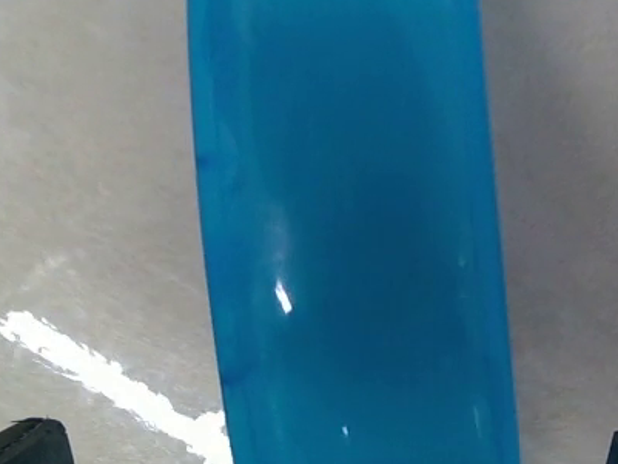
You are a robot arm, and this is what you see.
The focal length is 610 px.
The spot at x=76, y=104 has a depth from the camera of 6.1 inches.
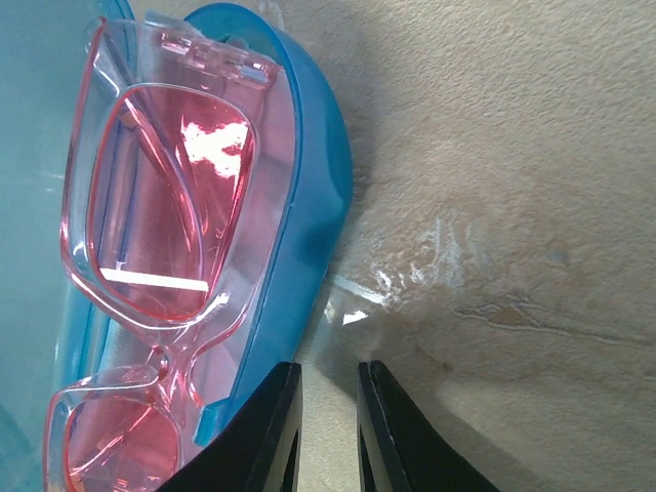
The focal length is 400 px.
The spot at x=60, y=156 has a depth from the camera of 6.5 inches.
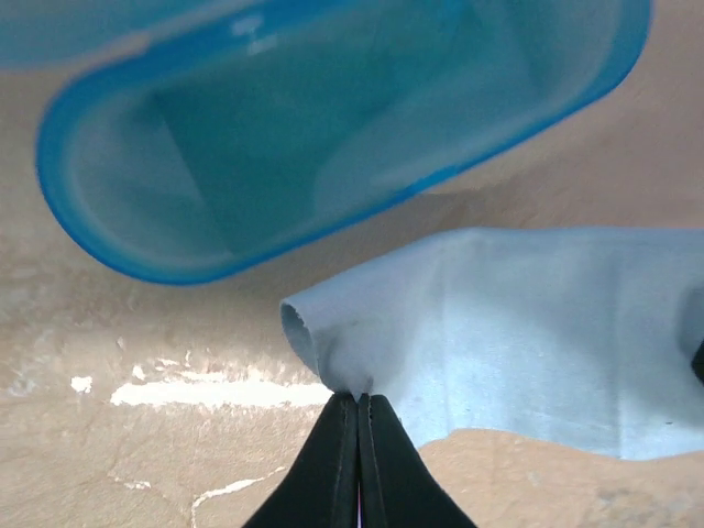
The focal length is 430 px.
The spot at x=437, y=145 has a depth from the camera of 5.3 inches.
